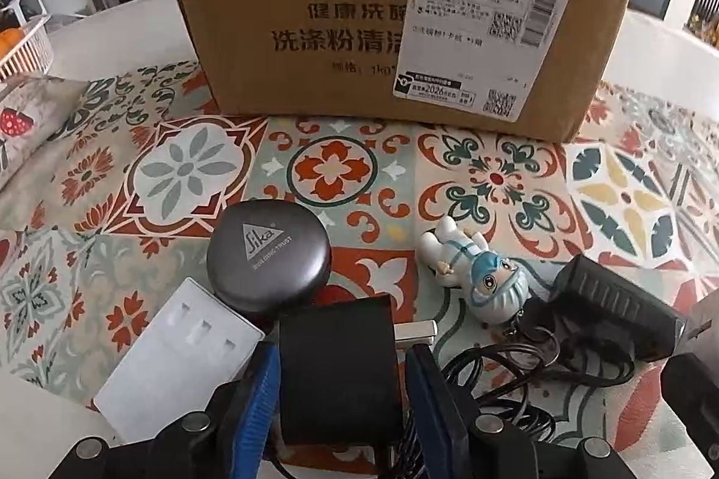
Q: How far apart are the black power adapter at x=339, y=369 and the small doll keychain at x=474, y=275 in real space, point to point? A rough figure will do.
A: The black power adapter at x=339, y=369 and the small doll keychain at x=474, y=275 sit about 6 cm from each other.
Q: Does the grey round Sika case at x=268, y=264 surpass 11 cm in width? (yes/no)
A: No
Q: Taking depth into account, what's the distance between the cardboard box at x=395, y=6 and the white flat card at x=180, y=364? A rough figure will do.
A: Measured point to point, the cardboard box at x=395, y=6 and the white flat card at x=180, y=364 are 19 cm apart.
